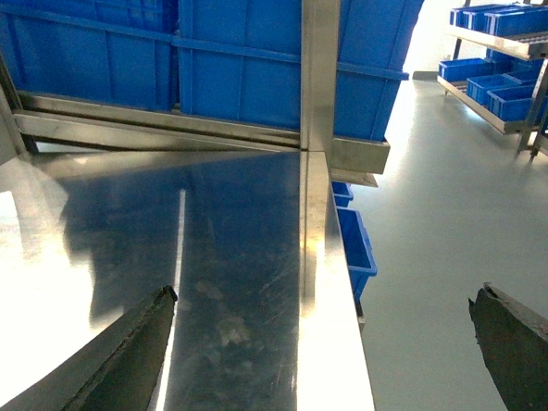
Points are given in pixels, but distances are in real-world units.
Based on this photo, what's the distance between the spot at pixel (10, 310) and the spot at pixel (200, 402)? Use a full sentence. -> The distance separating the spot at pixel (10, 310) and the spot at pixel (200, 402) is roughly 23.2 cm.
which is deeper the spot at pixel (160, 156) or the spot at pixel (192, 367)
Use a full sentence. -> As for the spot at pixel (160, 156) and the spot at pixel (192, 367), the farther away is the spot at pixel (160, 156).
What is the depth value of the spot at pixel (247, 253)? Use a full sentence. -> The range from the camera to the spot at pixel (247, 253) is 46.9 cm.
